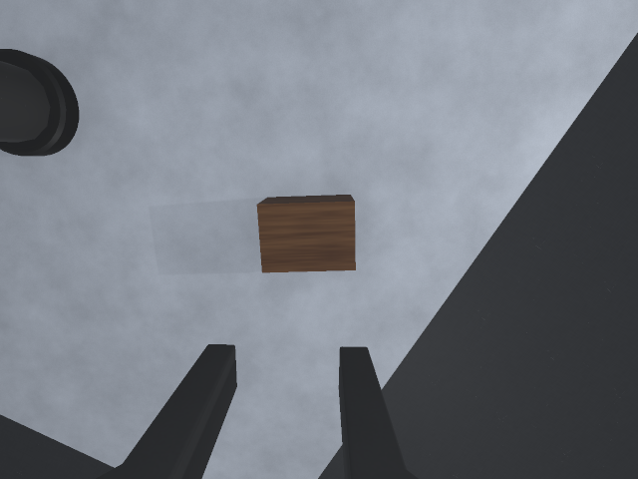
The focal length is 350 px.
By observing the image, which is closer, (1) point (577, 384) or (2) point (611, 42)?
(2) point (611, 42)

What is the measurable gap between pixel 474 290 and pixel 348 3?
3.908 feet

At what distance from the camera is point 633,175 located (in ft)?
3.872

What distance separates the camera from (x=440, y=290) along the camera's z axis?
14.20 inches

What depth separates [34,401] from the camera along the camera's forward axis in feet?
1.320

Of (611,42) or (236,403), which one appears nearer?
(611,42)

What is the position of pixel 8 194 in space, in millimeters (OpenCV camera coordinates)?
(-308, -45, 348)

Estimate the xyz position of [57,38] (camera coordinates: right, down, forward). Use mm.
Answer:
(-234, -180, 314)

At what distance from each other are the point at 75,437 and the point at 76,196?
287 millimetres

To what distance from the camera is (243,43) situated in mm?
312

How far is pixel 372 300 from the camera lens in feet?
1.197

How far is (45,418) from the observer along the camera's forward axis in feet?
1.337

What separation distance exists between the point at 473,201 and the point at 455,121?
0.077 metres

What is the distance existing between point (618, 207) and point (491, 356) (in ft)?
2.247

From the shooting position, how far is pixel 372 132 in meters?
0.326

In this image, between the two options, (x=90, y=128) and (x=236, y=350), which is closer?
(x=90, y=128)

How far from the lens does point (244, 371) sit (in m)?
0.387
